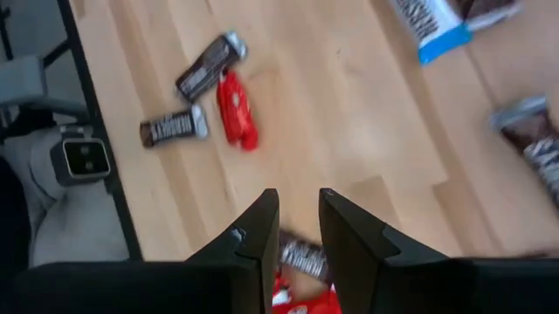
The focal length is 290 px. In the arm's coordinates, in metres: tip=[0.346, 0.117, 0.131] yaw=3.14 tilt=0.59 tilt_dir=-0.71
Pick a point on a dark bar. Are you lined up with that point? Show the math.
Dark bar: pixel (301, 255)
Spot straight below the gripper: (368, 180)
Error right in the image ≈ -0.051 m
Error up in the image ≈ -0.062 m
Image right, in the arm's axes = (cos(yaw), sin(yaw)) = (cos(3.14), sin(3.14)) = (-1.000, 0.002)
Image up, in the arm's axes = (-sin(yaw), cos(yaw)) = (-0.002, -1.000)
Move = error right × image right + error up × image up = -0.051 × (-1.000, 0.002) + (-0.062) × (-0.002, -1.000) = (0.051, 0.062) m
New position = tip + move = (0.346, 0.117) + (0.051, 0.062) = (0.397, 0.179) m
Length of the move = √(0.051² + 0.062²) = 0.080 m
Lined up (within 0.02 m)? 0.080 ≥ 0.02, so no
